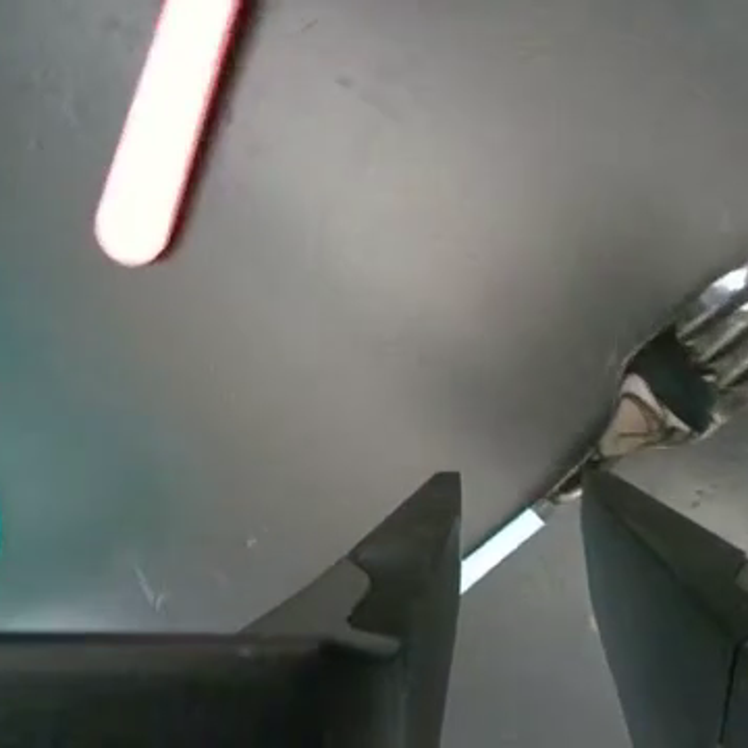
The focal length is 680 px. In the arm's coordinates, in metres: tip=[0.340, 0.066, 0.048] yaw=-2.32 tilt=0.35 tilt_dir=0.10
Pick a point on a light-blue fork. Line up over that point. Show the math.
Light-blue fork: pixel (732, 341)
Where the gripper would land: (562, 429)
Gap right in the picture ≈ 0.038 m
Gap up in the picture ≈ 0.022 m
Picture right, in the arm's axes = (cos(yaw), sin(yaw)) = (cos(-2.32), sin(-2.32)) = (-0.681, -0.732)
Picture up, in the arm's axes = (-sin(yaw), cos(yaw)) = (0.732, -0.681)
Move = gap right * picture right + gap up * picture up = 0.038 * (-0.681, -0.732) + 0.022 * (0.732, -0.681) = (-0.010, -0.043) m
Goal = tip + move = (0.340, 0.066) + (-0.010, -0.043) = (0.330, 0.023) m
Distance to move = sqrt((-0.010)^2 + (-0.043)^2) = 0.044 m
Lined up already (within 0.02 m)? 0.044 >= 0.02, so no
